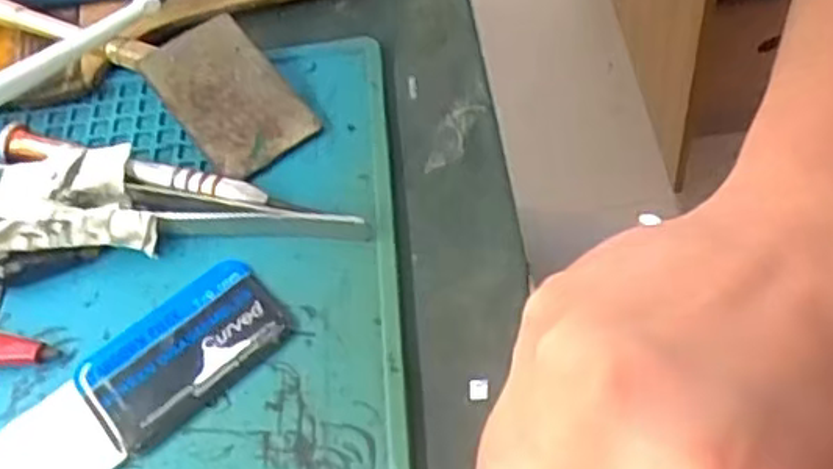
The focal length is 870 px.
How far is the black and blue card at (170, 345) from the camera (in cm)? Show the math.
Opposite edges: (101, 421), (268, 288)
True size: about 6.0 cm
Apparent size = sqrt((268 - 101)^2 + (421 - 288)^2) = 213 px
Distance = focal length * true size / apparent size = 870 * 6.0 / 213 = 24.5 cm
